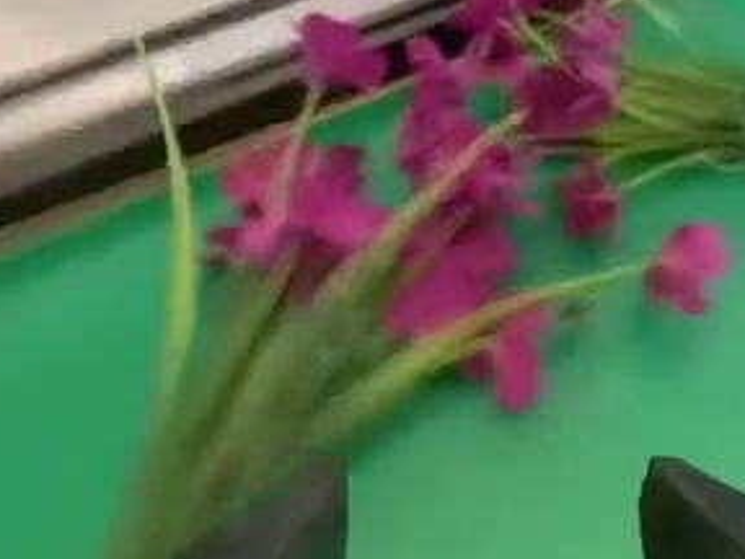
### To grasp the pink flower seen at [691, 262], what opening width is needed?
roughly 0.021 m

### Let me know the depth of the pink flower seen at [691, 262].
roughly 0.282 m

